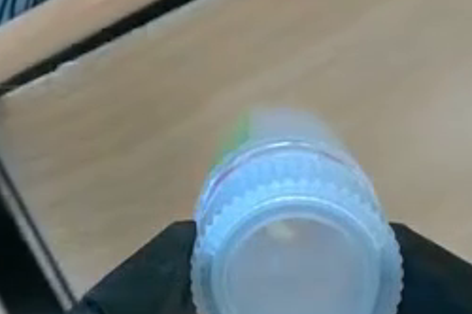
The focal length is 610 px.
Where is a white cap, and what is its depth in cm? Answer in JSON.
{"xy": [293, 273], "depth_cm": 9.2}
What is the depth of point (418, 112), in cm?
15.4
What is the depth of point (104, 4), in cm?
28.1
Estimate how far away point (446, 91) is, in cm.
15.4
